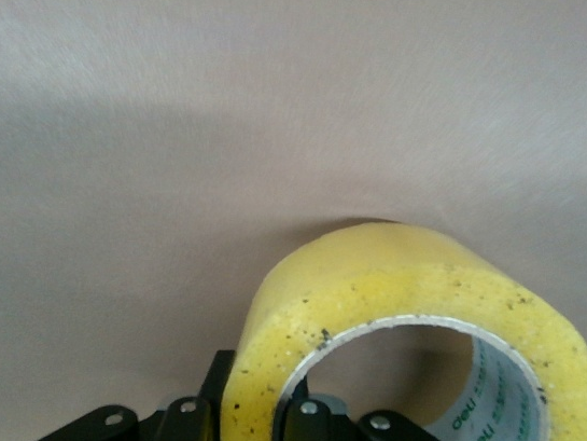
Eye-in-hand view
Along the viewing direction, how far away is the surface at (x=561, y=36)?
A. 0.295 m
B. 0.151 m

B

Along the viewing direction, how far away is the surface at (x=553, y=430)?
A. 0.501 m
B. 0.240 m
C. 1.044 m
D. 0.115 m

D

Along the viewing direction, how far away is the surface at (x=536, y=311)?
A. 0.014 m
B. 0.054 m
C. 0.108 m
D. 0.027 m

C

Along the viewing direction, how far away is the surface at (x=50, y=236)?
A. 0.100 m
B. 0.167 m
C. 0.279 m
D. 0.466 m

B

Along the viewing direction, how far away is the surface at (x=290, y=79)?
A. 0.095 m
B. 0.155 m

B

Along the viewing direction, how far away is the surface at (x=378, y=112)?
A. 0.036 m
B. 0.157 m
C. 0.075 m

B

